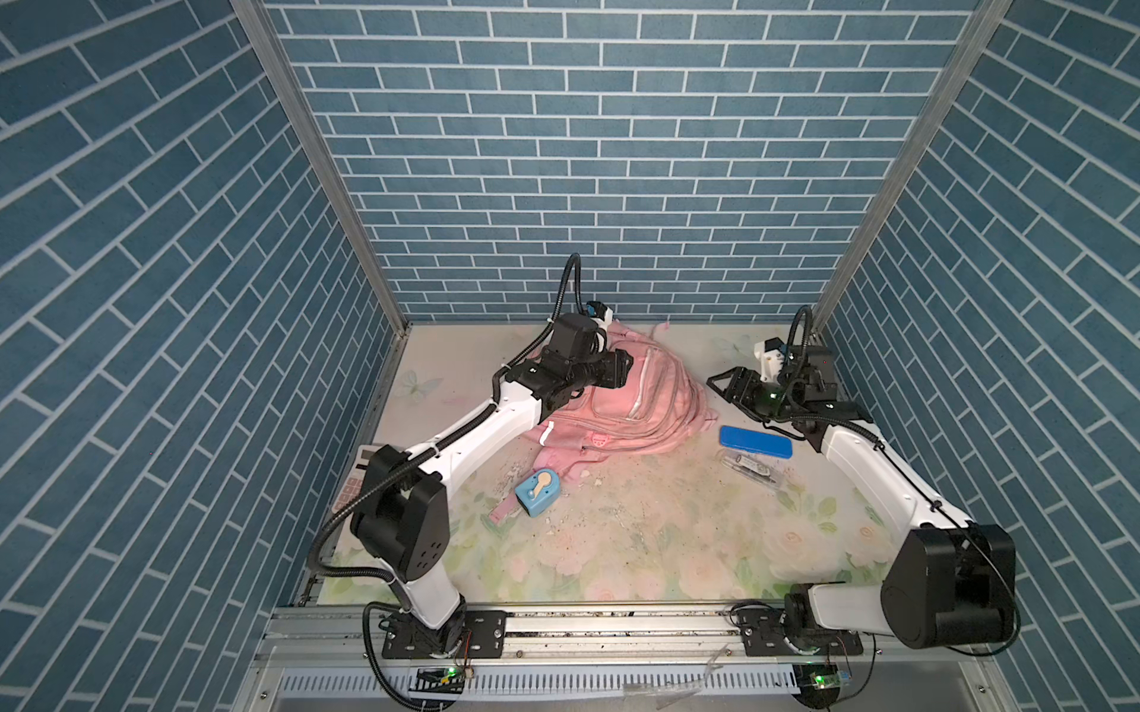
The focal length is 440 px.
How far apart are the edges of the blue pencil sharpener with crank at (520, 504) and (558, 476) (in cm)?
8.8
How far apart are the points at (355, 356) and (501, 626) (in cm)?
69.1
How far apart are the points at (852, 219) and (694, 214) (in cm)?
37.6
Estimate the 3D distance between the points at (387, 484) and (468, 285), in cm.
81.5
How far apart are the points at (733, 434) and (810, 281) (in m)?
0.50
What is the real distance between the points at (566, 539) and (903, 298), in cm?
86.9
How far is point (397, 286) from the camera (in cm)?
117.6
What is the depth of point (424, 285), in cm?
117.3
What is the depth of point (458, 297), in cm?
120.9
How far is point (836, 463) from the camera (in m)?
0.59
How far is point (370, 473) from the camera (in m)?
0.47
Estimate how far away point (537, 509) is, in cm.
84.0
